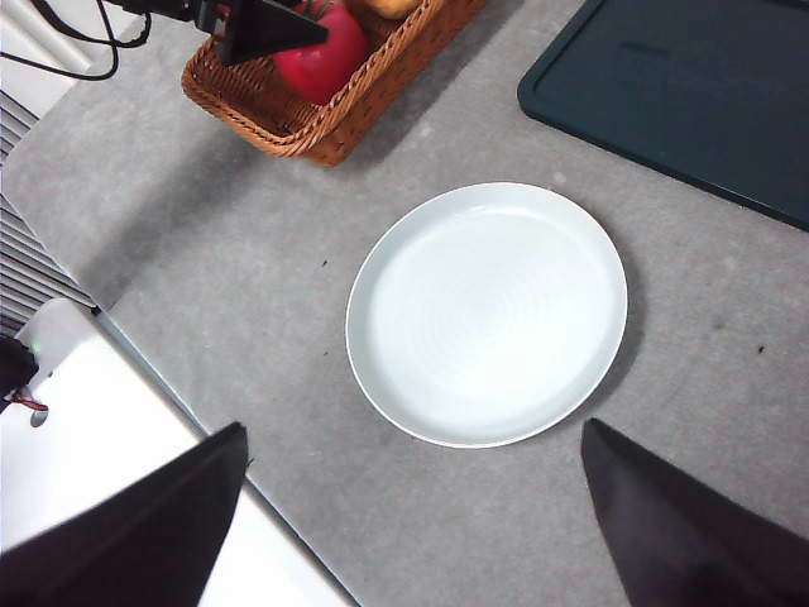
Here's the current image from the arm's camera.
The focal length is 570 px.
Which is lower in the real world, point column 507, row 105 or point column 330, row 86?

point column 507, row 105

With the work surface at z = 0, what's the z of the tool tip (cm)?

23

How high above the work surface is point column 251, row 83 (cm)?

2

